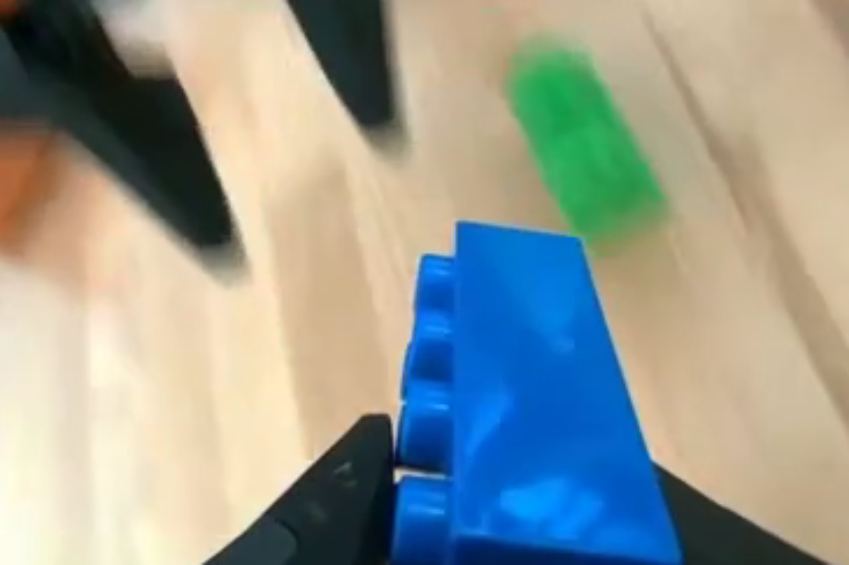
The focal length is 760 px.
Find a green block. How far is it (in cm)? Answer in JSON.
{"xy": [598, 173], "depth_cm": 23.2}
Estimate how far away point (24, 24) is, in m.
0.19
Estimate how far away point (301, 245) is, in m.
0.34
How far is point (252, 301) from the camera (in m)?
0.35
